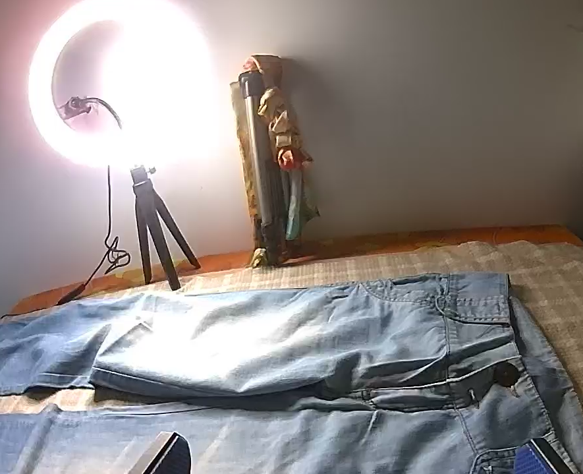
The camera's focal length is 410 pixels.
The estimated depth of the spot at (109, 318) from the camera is 23.2 in.
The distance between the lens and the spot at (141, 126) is 24.2 in.
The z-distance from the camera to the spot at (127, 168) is 25.3 in.
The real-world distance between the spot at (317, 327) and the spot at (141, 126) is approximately 16.9 in.
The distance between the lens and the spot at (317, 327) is 17.7 in.
